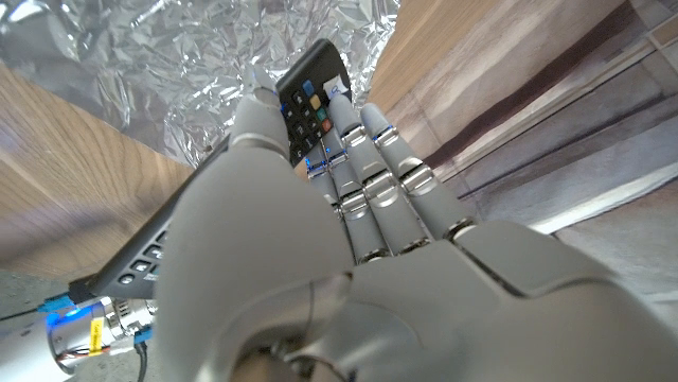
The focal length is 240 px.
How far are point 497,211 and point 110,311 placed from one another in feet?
2.07

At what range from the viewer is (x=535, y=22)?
37.4cm

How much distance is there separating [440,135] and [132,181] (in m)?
0.58

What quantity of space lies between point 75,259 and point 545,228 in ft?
2.85

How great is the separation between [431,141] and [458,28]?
21.2 centimetres

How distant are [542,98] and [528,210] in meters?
0.18

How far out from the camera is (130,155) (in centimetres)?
27.4

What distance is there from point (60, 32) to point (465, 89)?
55.6 centimetres

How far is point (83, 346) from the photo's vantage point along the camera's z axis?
258 mm

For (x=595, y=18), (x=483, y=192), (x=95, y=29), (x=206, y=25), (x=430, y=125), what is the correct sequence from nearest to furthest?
(x=95, y=29), (x=206, y=25), (x=595, y=18), (x=483, y=192), (x=430, y=125)

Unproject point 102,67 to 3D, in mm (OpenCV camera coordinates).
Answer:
(-174, -89, 177)

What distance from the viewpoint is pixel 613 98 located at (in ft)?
1.05

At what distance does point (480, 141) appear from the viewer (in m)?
0.48

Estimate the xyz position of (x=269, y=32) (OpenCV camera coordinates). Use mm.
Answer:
(-61, -143, 224)

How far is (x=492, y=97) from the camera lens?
444 millimetres

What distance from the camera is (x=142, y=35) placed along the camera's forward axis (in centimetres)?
17.2

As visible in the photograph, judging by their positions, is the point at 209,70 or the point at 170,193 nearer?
the point at 209,70

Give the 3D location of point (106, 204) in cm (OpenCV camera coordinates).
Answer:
(-32.4, 0.9, 33.6)

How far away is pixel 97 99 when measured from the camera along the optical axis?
0.643 feet

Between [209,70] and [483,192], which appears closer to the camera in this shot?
[209,70]

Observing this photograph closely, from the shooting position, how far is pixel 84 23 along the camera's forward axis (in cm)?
14.9

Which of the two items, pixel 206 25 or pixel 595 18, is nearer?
pixel 206 25

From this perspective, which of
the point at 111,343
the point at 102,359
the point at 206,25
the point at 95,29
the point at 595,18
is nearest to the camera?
the point at 95,29
